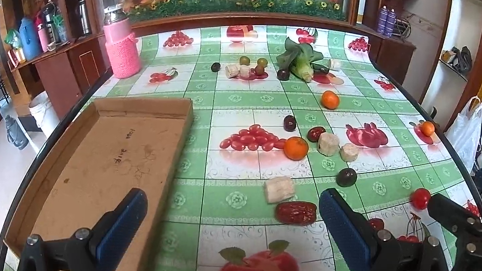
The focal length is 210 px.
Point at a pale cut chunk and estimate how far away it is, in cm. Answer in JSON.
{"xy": [280, 189], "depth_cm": 20.6}
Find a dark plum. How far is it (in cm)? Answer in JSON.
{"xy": [347, 177], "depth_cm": 21.8}
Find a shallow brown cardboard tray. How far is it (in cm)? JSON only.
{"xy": [108, 154], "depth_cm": 26.7}
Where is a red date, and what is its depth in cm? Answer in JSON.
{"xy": [296, 212], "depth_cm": 18.7}
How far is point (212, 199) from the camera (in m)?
0.222
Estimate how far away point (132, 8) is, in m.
1.071
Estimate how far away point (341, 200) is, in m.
0.090
